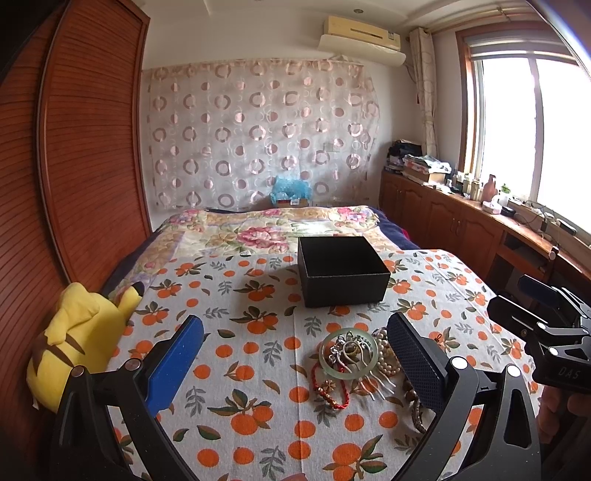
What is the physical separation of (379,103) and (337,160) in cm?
80.0

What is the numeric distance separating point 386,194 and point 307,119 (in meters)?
1.11

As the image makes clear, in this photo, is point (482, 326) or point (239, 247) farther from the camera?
point (239, 247)

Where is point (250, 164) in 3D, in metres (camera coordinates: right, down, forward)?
(-0.415, -0.823, 1.999)

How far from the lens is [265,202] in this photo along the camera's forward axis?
2172mm

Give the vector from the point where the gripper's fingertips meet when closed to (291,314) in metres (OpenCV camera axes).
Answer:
(-0.004, 0.055, 0.191)

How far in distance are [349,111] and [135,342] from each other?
232.3 cm

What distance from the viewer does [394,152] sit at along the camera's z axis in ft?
6.62

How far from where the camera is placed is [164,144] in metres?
1.72

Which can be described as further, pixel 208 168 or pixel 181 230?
pixel 208 168

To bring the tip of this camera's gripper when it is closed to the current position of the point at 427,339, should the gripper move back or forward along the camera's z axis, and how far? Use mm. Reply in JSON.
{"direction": "back", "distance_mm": 50}

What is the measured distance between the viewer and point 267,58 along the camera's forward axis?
4.981 ft

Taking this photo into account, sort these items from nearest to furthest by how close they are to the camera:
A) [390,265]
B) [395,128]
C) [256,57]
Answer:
[390,265] → [256,57] → [395,128]

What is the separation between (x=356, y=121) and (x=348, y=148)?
305mm

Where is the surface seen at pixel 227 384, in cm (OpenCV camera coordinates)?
(-7.5, 14.7, 21.4)

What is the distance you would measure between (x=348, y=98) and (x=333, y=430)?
93.35 inches

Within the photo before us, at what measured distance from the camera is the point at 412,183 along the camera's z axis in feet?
5.74

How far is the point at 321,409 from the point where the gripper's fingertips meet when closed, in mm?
144

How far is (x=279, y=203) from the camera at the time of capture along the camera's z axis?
6.589 ft

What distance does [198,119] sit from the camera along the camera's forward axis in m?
1.69

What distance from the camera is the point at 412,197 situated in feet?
5.87

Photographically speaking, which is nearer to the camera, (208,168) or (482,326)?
(482,326)

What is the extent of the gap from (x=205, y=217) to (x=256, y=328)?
48.90 inches

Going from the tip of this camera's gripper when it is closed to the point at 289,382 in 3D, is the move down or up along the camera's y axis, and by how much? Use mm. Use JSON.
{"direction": "down", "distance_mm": 109}

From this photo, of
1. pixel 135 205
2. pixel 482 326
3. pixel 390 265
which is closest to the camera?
pixel 482 326

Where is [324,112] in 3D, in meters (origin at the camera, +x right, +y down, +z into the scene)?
(0.281, -1.320, 1.852)

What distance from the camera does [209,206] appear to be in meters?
2.11
